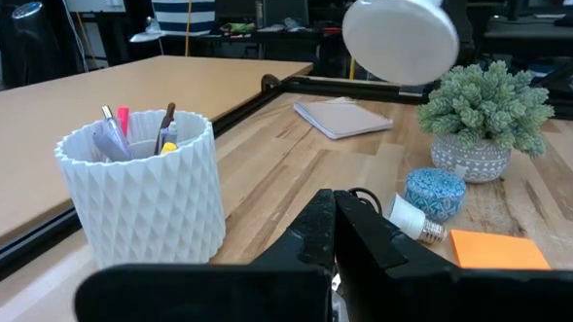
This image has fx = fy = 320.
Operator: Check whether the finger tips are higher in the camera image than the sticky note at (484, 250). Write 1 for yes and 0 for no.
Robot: 1
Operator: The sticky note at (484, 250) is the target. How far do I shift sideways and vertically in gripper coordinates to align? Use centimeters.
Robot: 16.7 centimeters to the right; 13.4 centimeters down
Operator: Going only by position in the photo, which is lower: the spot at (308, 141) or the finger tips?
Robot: the finger tips
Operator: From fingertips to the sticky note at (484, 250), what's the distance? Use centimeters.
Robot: 26.1 centimeters
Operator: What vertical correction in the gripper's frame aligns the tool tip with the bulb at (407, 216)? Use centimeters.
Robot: 10.8 centimeters down
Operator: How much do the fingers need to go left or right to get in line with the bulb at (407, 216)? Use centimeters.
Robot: 9.6 centimeters to the right
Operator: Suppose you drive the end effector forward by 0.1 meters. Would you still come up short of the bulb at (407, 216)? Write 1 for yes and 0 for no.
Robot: 1
